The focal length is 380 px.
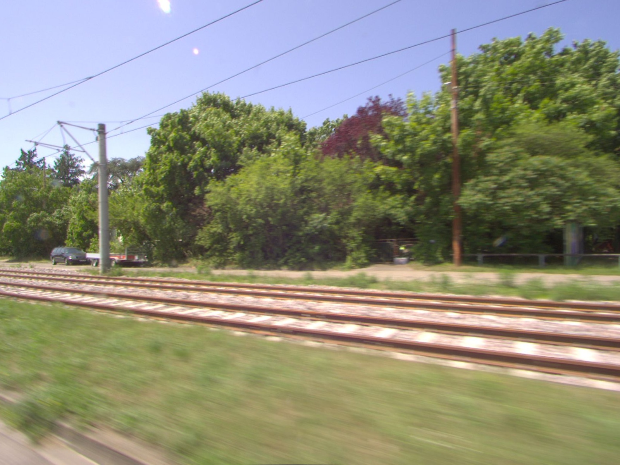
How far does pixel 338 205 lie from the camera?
21.4 meters

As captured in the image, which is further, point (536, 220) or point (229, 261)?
point (229, 261)

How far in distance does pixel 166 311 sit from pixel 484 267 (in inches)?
529

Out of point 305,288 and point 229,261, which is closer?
point 305,288

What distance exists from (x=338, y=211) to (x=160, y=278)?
9750mm

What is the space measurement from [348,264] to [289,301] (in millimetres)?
10166

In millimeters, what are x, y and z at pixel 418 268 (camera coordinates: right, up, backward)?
(4842, -1567, -17348)

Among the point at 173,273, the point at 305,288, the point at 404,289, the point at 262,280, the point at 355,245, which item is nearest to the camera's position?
the point at 404,289

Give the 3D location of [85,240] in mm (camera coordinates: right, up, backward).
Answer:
(-21216, -757, -34953)

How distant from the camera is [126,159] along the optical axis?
190 ft

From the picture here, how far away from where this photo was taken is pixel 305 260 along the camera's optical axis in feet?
65.0

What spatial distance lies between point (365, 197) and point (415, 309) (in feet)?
36.1

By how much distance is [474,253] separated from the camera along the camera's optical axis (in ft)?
62.5

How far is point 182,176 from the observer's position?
2420 cm

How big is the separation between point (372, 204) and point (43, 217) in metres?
39.0

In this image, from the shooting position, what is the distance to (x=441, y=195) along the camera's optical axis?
61.5 ft

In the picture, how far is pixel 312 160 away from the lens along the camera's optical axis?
2072cm

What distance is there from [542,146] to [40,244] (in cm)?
4704

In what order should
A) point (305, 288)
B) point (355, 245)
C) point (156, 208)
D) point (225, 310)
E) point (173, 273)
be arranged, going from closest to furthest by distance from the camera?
point (225, 310) → point (305, 288) → point (173, 273) → point (355, 245) → point (156, 208)

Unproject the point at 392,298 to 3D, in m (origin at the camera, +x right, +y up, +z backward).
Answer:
(2.11, -1.65, -9.93)

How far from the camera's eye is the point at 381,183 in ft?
71.2

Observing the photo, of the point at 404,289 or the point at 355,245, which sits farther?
the point at 355,245

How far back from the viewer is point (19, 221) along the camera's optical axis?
39.4m
